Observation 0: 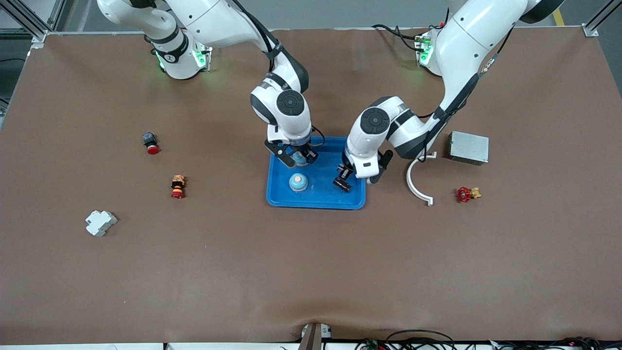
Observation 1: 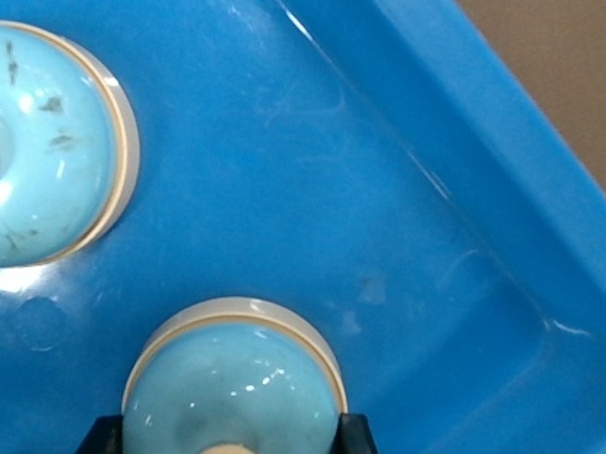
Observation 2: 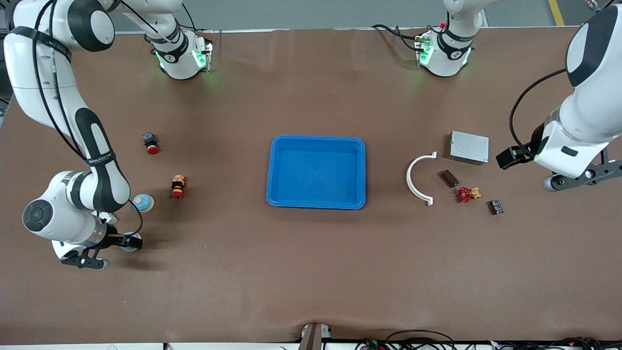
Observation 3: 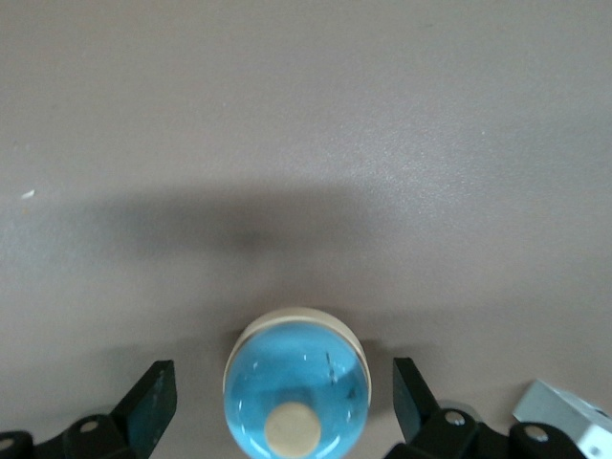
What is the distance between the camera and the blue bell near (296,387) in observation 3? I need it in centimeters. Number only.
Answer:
13
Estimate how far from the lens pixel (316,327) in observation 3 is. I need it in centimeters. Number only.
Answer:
14
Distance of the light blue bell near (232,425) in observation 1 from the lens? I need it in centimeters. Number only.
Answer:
13
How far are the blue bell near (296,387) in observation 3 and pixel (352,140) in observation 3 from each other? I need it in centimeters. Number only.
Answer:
10
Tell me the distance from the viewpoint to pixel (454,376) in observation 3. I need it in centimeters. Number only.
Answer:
17
